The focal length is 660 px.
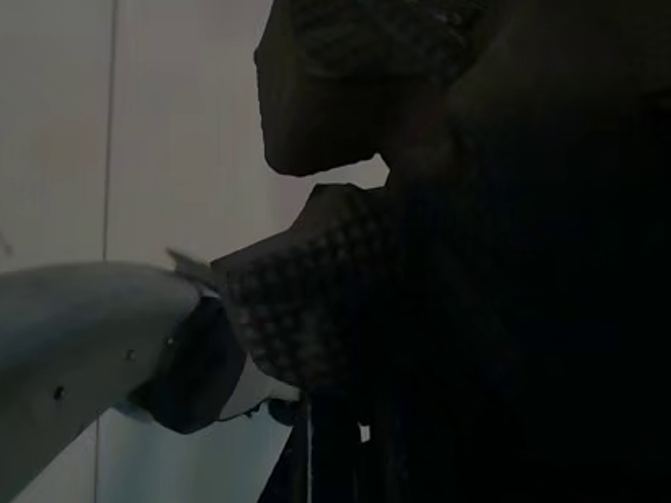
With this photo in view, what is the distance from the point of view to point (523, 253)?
0.07m

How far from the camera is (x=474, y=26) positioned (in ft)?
0.26

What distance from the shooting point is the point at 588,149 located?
2.57 inches

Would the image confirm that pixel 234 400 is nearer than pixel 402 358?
No

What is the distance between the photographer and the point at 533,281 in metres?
0.07

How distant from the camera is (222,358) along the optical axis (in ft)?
1.06

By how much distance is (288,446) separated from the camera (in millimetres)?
81

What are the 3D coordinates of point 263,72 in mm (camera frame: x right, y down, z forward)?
(-9, -23, 85)

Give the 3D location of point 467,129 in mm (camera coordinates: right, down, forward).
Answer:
(13, -12, 66)

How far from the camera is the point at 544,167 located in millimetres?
65

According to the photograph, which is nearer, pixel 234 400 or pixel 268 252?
pixel 268 252

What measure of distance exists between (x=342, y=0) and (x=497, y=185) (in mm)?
29

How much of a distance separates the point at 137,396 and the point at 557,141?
274 millimetres

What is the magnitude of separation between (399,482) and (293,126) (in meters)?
0.04

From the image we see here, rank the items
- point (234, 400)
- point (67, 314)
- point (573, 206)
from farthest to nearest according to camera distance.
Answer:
point (234, 400), point (67, 314), point (573, 206)

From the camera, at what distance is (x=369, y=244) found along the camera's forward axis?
7.7cm

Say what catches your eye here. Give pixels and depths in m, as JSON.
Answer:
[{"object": "dark crumpled wad", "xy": [551, 231], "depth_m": 0.065}]

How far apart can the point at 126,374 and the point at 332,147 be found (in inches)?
8.85
